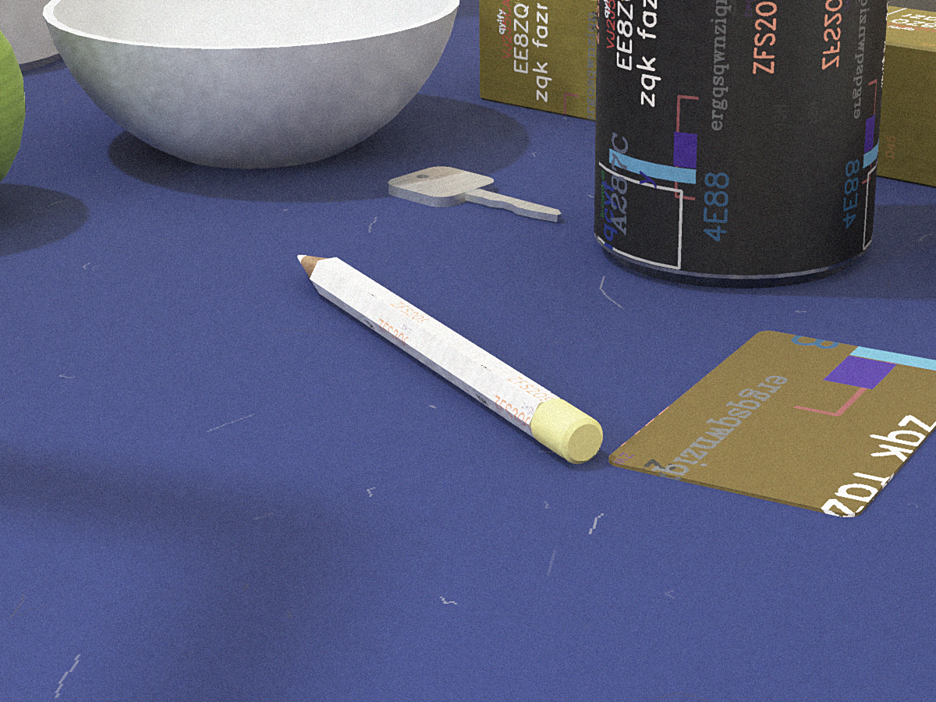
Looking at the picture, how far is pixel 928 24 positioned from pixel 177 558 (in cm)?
33.2

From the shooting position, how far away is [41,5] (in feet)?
2.404

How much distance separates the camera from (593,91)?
65.8 centimetres

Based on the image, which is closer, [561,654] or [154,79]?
[561,654]

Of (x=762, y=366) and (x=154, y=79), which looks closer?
(x=762, y=366)

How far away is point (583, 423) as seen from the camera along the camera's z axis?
40.6 cm

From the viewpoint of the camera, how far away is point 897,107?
23.13 inches

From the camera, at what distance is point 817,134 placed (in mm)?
493

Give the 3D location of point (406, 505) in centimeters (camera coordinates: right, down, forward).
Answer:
(-1.2, 3.0, 39.3)

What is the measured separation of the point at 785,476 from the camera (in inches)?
15.81

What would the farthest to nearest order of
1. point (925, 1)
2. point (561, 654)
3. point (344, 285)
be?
point (925, 1) → point (344, 285) → point (561, 654)

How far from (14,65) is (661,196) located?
0.185 m

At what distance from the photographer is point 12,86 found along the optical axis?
1.798 ft

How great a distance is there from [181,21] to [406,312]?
0.803ft

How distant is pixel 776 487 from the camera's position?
39.7 centimetres

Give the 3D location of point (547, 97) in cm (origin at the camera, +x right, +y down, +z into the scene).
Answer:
(2.7, -8.5, 67.1)

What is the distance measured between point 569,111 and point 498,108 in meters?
0.027

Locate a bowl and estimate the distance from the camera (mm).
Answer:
(251, 83), 572 mm

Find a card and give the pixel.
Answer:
(793, 423)
